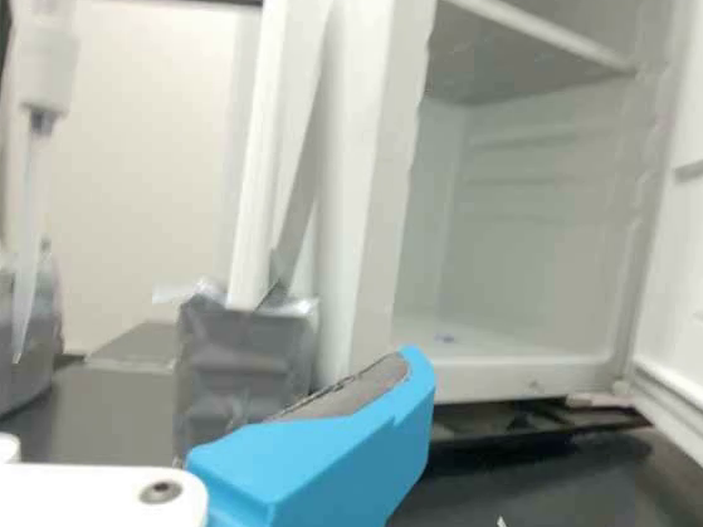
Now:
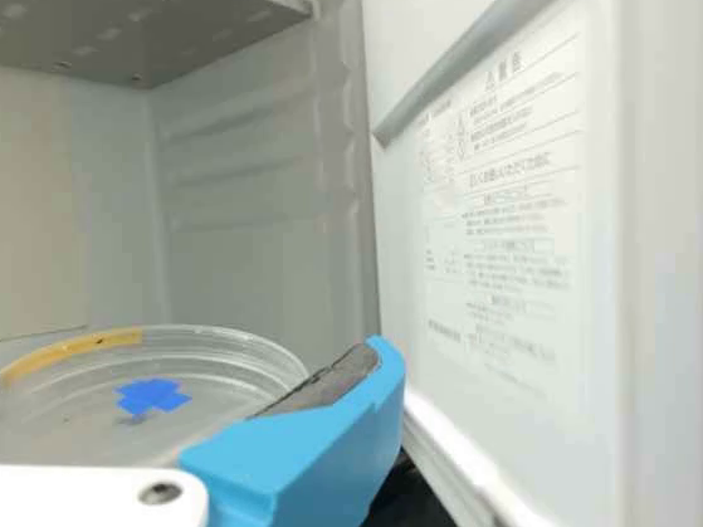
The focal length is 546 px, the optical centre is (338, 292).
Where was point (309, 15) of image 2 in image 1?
[632, 76]
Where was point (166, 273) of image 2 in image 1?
[445, 247]
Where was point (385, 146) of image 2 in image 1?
[679, 183]
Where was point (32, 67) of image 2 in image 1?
hidden
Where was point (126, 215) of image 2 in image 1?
[429, 199]
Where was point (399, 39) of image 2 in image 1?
out of view
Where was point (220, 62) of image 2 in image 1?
[539, 96]
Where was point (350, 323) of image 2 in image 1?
[608, 310]
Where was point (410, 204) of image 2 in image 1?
[699, 229]
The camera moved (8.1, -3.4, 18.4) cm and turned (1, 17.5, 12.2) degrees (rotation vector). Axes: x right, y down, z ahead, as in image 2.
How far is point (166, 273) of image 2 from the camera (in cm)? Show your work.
Match in image 1: (445, 247)
Lens distortion: small
With the camera's turn undone = (445, 247) rotated by (-1, -17.5, -12.2) degrees = (267, 253)
Shift in x = 267 − 166 = 101 px
Pixels from centre = 267 − 338 = -71 px
Depth = (focal length × move right − pixels from centre × move ahead) / shift = (546 × 8.1 − (-71) × 18.4) / 101 = (4422.6 − (-1306.4)) / 101 = 5729 / 101 = 56.7 cm
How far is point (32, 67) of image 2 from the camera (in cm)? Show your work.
Match in image 1: hidden, so can't triangulate
Depth ≈ 47.2 cm
